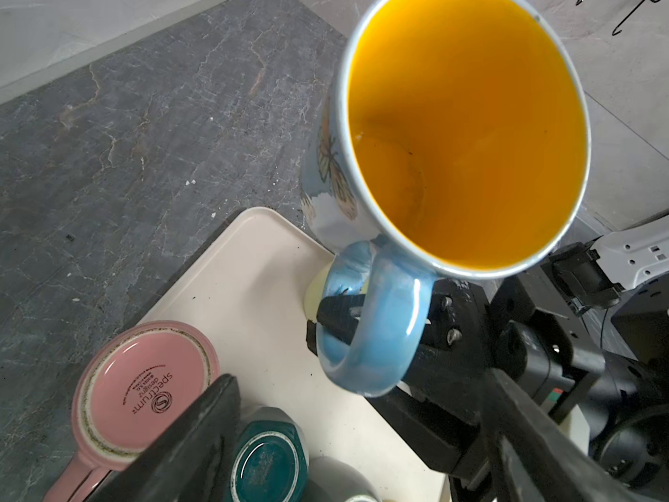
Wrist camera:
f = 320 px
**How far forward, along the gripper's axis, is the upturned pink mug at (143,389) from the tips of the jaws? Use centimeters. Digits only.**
8.4

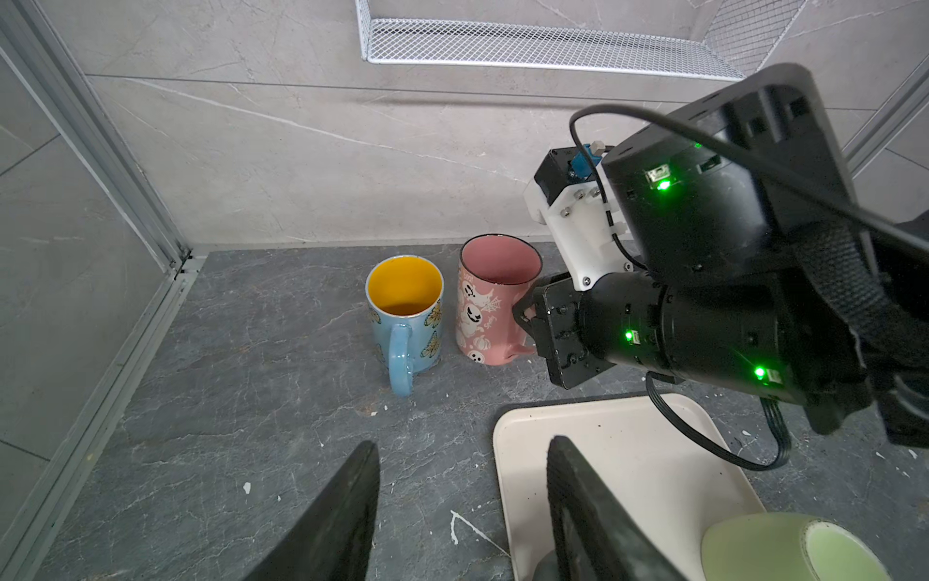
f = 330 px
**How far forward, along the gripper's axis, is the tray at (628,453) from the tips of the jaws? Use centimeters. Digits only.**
18.0

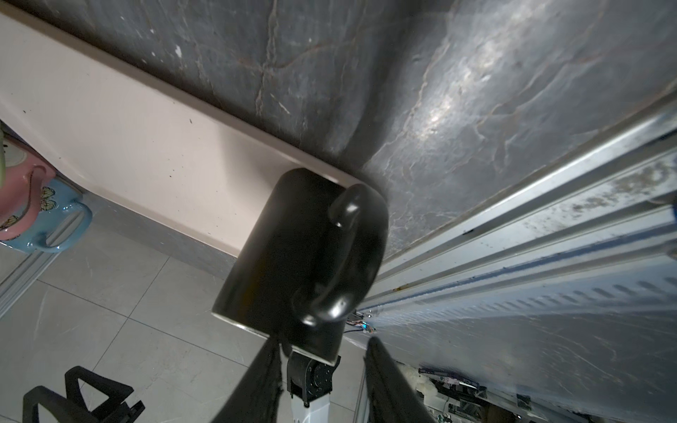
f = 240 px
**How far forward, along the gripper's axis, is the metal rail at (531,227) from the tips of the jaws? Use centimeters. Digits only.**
5.8

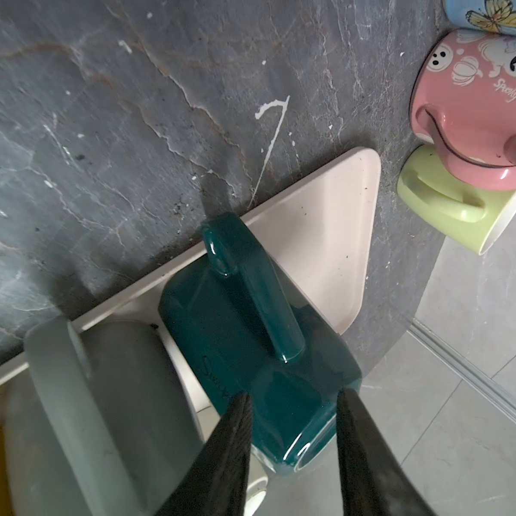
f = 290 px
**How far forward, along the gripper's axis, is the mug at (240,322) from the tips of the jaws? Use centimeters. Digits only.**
5.5

